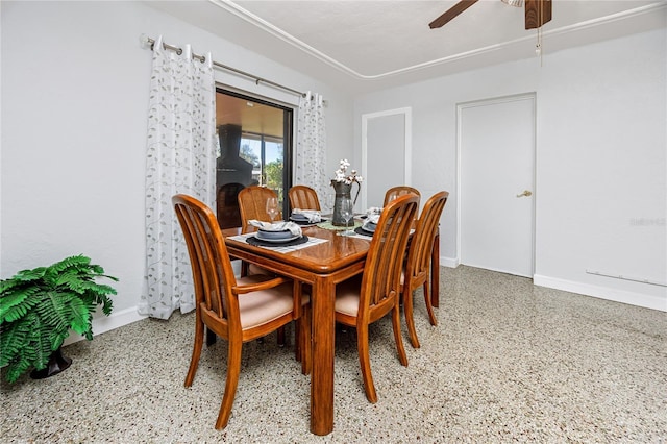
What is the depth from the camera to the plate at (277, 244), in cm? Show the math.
Edge pixels: (245, 241), (307, 241)
Real size across the line of sight ≈ 33.6 cm
Size in the image = 307 − 245 = 62 px
Focal length ≈ 300 px
Depth = focal length × real size ÷ size in the image = 300 × 33.6 ÷ 62 = 162.6 cm
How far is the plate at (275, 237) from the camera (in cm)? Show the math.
Edge pixels: (254, 237), (302, 236)
Real size across the line of sight ≈ 26.0 cm
Size in the image = √((302 − 254)² + (237 − 236)²) = 48 px
Depth = focal length × real size ÷ size in the image = 300 × 26.0 ÷ 48 = 162.5 cm
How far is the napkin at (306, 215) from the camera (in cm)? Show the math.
Edge pixels: (291, 214), (322, 217)
Real size across the line of sight ≈ 25.0 cm
Size in the image = √((322 − 291)² + (217 − 214)²) = 31 px
Depth = focal length × real size ÷ size in the image = 300 × 25.0 ÷ 31 = 241.9 cm
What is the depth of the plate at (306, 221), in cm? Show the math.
Edge pixels: (290, 216), (324, 222)
Real size across the line of sight ≈ 27.9 cm
Size in the image = √((324 − 290)² + (222 − 216)²) = 35 px
Depth = focal length × real size ÷ size in the image = 300 × 27.9 ÷ 35 = 239.1 cm
